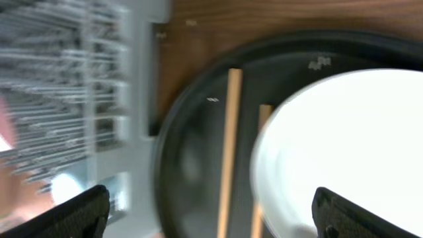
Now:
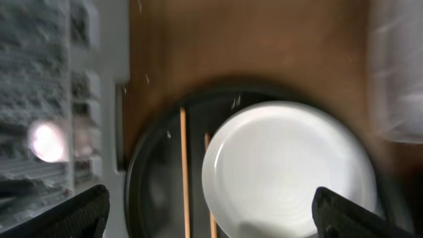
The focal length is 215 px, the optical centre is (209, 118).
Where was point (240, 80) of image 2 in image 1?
[334, 25]
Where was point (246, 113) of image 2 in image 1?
[340, 77]
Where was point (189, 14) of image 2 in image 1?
out of view
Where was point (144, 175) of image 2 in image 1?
[178, 143]
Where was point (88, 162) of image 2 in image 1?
[111, 121]
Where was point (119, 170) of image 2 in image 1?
[149, 135]
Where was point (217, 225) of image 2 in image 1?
[264, 219]
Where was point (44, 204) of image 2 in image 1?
[73, 157]
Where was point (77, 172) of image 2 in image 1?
[99, 133]
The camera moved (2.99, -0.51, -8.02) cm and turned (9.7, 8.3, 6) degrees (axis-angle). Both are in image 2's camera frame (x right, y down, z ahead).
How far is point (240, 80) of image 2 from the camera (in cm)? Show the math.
In image 1: (334, 25)
Lens distortion: small
Without the rotation = (334, 25) rotated by (-9.7, -8.3, -6) degrees = (283, 61)
Shift in x = 283 - 240 = 43 px
Pixels from centre = 283 - 209 = 74 px
Depth = (focal length * move right - pixels from centre * move ahead) / shift = (215 * 2.99 - 74 * (-8.02)) / 43 = (642.85 - (-593.48)) / 43 = 1236.33 / 43 = 28.8 cm
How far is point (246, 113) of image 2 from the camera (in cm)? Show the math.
In image 1: (340, 77)
Lens distortion: small
Without the rotation = (340, 77) rotated by (-9.7, -8.3, -6) degrees = (296, 105)
Shift in x = 296 - 246 = 50 px
Pixels from centre = 296 - 209 = 87 px
Depth = (focal length * move right - pixels from centre * move ahead) / shift = (215 * 2.99 - 87 * (-8.02)) / 50 = (642.85 - (-697.74)) / 50 = 1340.59 / 50 = 26.8 cm
